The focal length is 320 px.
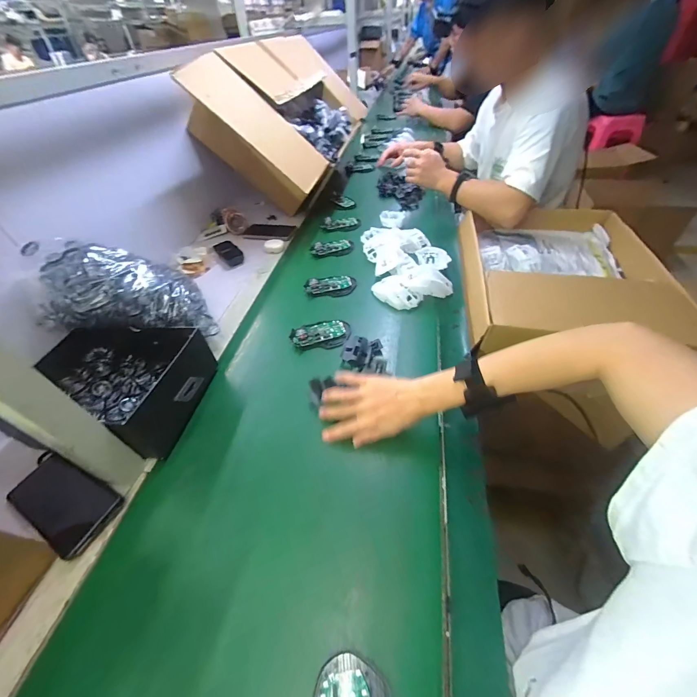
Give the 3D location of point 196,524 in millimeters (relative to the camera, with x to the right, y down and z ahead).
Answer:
(-204, 237, 427)

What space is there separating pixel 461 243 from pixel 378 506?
27.14 inches

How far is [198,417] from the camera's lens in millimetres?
511

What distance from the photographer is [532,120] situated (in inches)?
33.16

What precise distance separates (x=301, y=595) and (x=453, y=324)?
0.516m

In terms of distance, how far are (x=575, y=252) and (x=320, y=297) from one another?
72.1cm

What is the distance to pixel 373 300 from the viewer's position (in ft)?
2.307

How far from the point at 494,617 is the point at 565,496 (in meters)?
0.671

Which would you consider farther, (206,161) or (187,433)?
(206,161)

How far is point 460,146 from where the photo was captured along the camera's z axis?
1365 millimetres

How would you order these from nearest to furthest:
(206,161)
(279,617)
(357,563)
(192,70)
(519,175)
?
(279,617), (357,563), (192,70), (519,175), (206,161)

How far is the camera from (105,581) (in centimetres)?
37.2

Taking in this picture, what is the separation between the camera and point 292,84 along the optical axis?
1.069 metres

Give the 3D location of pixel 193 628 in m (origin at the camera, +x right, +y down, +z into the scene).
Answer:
(-0.184, 0.334, 0.378)

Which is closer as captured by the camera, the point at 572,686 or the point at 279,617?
the point at 572,686

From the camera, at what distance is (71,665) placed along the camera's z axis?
32.8 cm

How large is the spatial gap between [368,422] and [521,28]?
1.249 metres

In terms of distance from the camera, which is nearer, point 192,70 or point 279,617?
point 279,617

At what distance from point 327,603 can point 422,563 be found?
150 millimetres

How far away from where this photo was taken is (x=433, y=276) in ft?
2.191

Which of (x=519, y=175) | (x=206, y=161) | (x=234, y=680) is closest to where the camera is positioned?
(x=234, y=680)

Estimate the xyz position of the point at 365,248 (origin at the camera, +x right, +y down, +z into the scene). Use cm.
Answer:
(4.4, -25.4, 80.7)

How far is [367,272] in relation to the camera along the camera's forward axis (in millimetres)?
747
